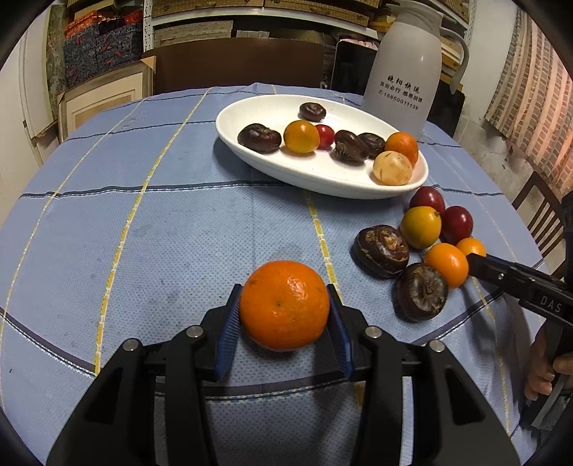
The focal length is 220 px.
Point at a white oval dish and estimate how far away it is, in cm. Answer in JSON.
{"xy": [272, 168], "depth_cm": 16.2}
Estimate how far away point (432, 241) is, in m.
0.15
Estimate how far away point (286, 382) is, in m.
0.10
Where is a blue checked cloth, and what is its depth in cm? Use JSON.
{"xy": [160, 222], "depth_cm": 15.8}
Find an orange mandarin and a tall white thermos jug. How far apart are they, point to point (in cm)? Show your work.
Orange mandarin: pixel (285, 305), depth ≈ 9.0 cm
Tall white thermos jug: pixel (404, 67), depth ≈ 25.4 cm
Gap in the image plane ≈ 38.1 cm
Depth gap = 25.4 − 9.0 = 16.4 cm
Straight-line distance = √(gap in the image plane² + depth gap²) = √(38.1² + 16.4²) = 41.5 cm
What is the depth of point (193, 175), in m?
0.20
